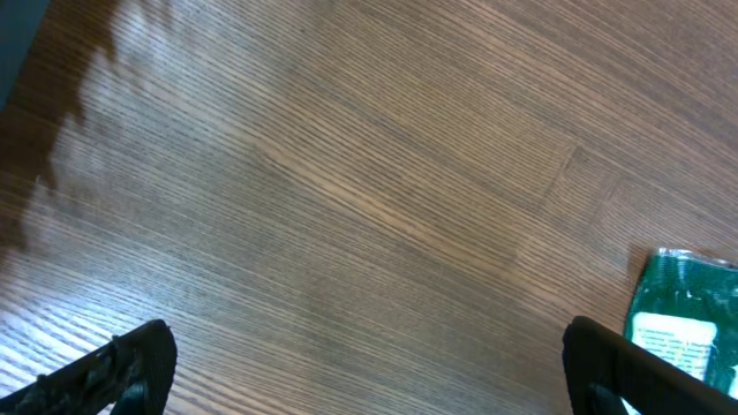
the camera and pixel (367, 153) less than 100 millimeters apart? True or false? false
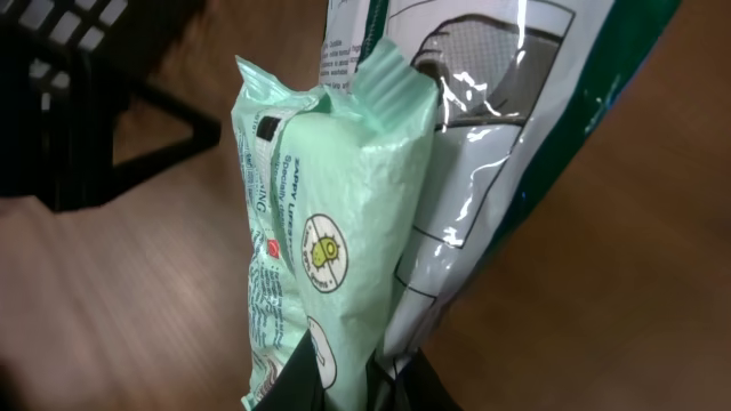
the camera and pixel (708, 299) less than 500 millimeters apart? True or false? true
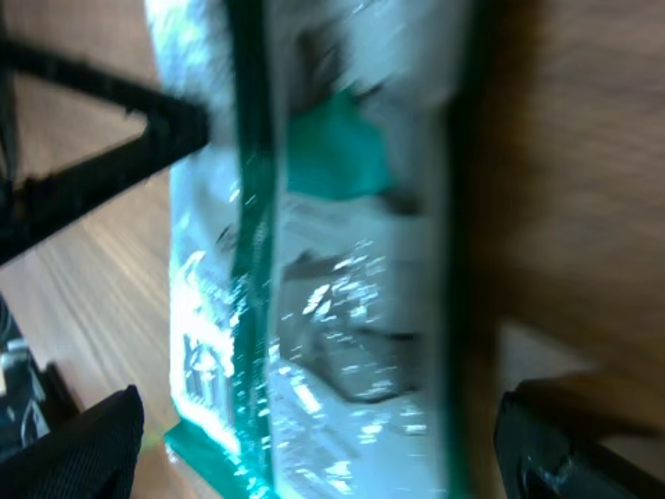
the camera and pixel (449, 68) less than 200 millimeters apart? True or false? true
